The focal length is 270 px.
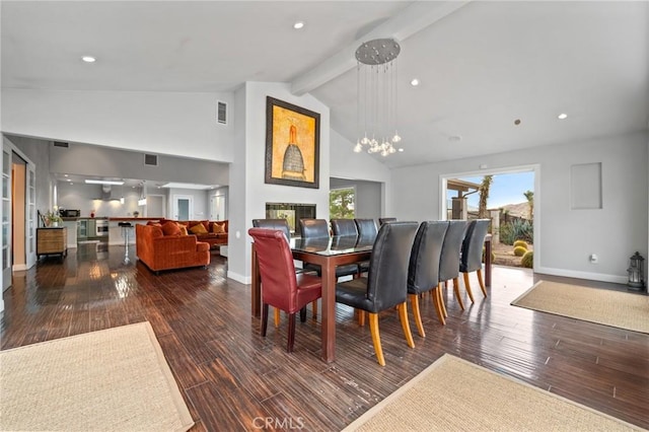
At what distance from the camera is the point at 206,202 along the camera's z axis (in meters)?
12.6

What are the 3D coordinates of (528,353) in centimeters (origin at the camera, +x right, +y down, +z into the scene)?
(166, 111, 222)

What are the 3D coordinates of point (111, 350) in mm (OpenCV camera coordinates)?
(-1727, 1087, 2213)

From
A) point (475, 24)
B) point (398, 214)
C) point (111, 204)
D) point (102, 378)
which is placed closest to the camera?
point (102, 378)

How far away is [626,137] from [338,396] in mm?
6288

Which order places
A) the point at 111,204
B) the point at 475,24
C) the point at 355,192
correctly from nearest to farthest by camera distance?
the point at 475,24
the point at 355,192
the point at 111,204

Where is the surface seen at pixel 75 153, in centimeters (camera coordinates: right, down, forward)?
(-546, -137, 600)

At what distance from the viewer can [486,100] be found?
181 inches

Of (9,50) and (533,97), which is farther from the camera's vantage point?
(533,97)

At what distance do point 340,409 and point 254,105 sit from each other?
451 centimetres

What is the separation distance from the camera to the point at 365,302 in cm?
211

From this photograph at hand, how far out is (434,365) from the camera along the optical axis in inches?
79.0

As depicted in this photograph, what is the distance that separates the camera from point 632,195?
4531mm

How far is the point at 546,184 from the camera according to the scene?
5402 millimetres

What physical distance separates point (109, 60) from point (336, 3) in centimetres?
253

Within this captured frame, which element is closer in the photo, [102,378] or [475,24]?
[102,378]

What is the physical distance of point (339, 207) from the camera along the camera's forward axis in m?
11.0

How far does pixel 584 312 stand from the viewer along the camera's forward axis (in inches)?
124

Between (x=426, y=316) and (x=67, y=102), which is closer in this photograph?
(x=426, y=316)

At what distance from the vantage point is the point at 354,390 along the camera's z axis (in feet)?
5.68

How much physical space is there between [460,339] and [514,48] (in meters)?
3.65

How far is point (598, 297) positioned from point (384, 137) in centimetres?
453

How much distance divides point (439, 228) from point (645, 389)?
5.35ft
